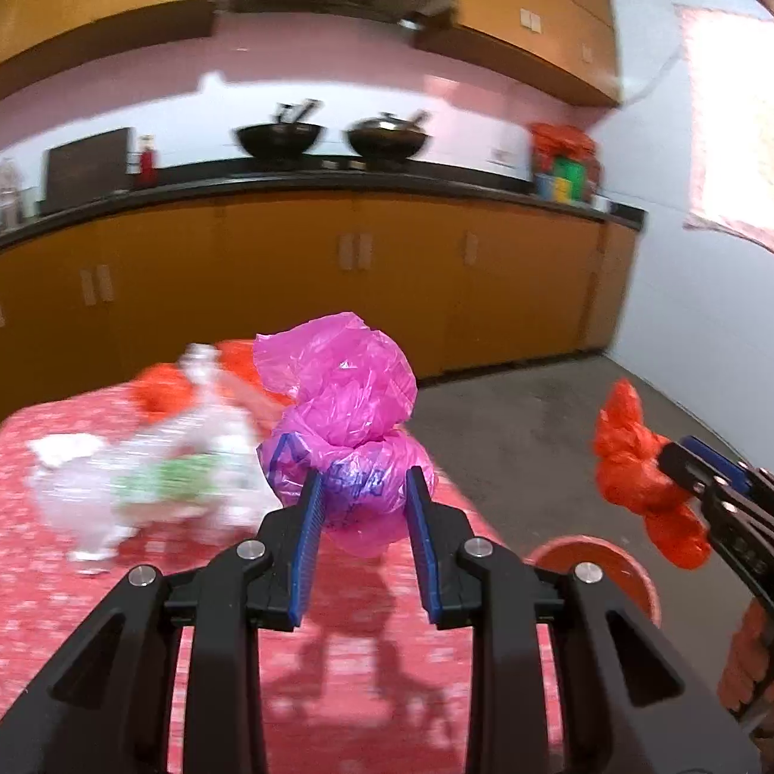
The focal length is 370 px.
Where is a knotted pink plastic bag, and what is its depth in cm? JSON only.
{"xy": [349, 380], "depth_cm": 14.1}
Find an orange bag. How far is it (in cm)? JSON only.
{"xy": [630, 479], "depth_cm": 17.2}
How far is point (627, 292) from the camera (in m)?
1.567
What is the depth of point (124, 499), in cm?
17.1
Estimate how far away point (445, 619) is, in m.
0.063
